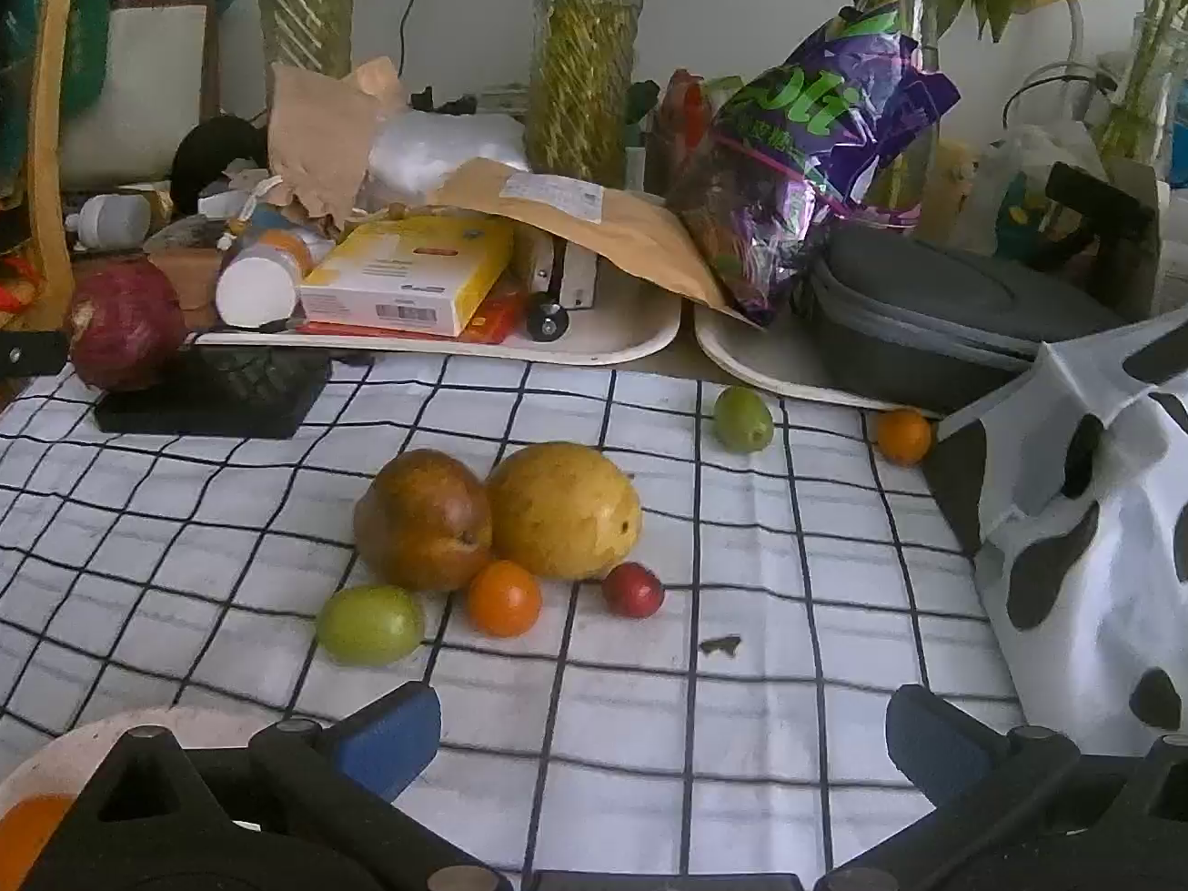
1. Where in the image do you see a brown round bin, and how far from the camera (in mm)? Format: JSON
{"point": null, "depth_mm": null}
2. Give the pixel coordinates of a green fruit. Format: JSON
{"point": [370, 624]}
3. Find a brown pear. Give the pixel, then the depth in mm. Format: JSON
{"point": [425, 520], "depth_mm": 212}
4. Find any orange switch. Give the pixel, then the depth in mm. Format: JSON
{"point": null, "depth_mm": null}
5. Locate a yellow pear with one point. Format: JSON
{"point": [566, 511]}
